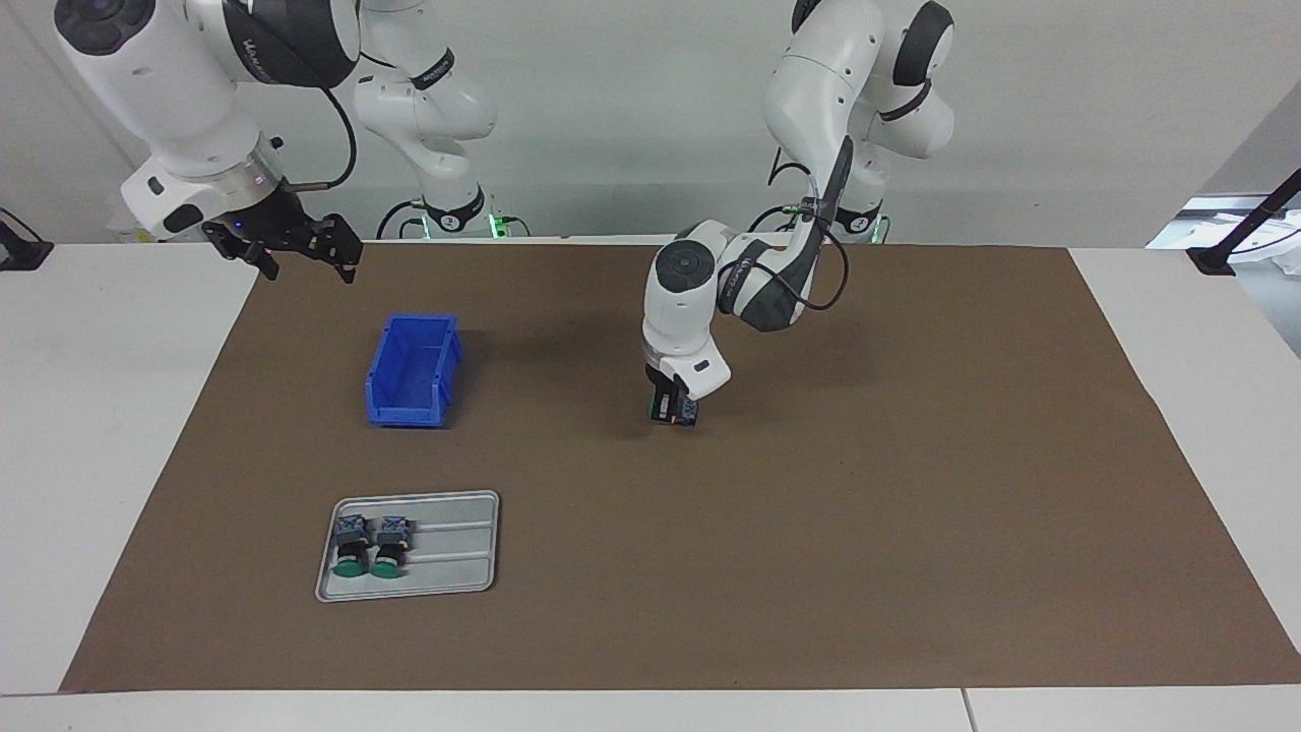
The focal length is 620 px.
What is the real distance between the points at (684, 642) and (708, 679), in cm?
5.4
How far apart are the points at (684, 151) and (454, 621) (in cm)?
141.3
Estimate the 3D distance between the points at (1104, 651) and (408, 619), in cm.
91.7
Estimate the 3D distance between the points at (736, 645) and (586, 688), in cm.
19.8
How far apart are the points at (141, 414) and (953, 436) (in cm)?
129.6
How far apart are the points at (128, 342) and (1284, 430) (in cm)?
195.3
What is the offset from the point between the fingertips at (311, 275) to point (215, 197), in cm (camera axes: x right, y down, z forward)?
2.1, -4.0, -19.4
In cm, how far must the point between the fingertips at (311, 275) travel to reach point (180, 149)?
24.7
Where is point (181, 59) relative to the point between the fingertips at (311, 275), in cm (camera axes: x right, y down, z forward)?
5.6, -12.0, -28.2
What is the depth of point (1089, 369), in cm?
108.3
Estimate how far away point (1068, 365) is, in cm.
109.5
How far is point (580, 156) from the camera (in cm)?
179.1
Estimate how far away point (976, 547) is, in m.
0.90
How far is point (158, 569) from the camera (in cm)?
85.8
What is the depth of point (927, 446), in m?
0.99
